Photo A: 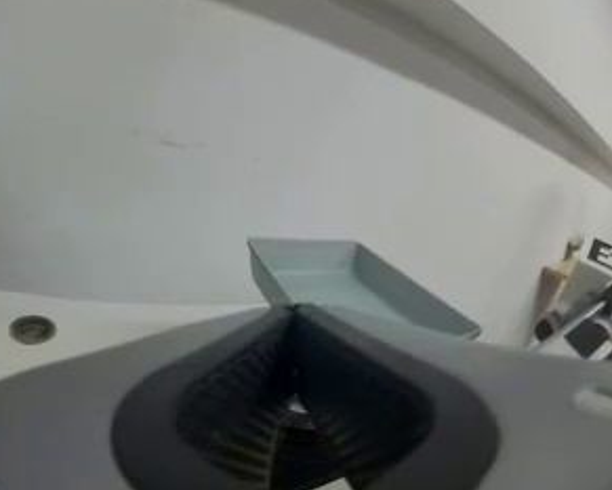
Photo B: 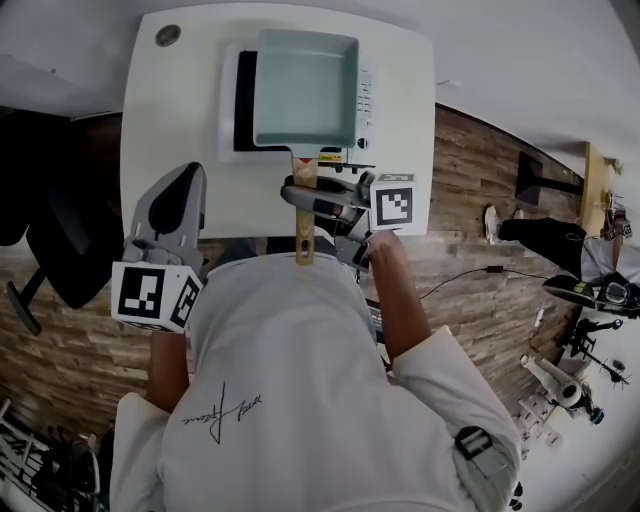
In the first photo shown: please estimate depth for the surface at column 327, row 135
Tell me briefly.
Roughly 68.3 cm.
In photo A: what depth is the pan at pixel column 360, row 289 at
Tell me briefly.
Depth: 40.2 cm.
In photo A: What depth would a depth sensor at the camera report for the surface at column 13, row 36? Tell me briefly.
Around 32.3 cm.
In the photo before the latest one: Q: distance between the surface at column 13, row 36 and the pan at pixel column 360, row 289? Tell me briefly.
Straight line: 67.4 cm.
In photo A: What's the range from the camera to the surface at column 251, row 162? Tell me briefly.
Approximately 62.4 cm.
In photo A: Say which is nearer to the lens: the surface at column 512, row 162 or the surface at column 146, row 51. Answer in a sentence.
The surface at column 146, row 51 is nearer.
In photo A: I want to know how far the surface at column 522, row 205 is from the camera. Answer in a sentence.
It's about 130.2 cm away.
